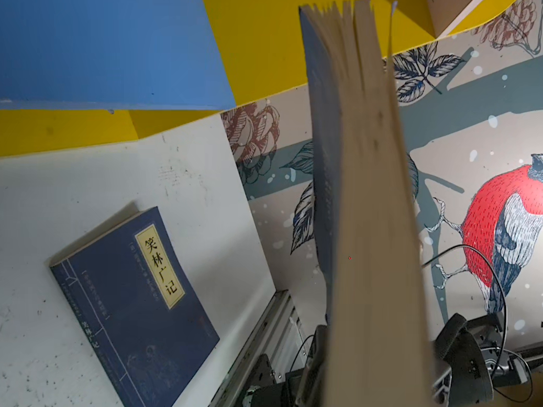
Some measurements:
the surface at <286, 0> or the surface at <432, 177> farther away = surface at <432, 177>
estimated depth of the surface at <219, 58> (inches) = 17.2
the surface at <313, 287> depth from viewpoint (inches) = 33.4
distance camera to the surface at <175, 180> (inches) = 22.2
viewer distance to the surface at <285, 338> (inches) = 30.5
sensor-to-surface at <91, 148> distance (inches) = 17.2
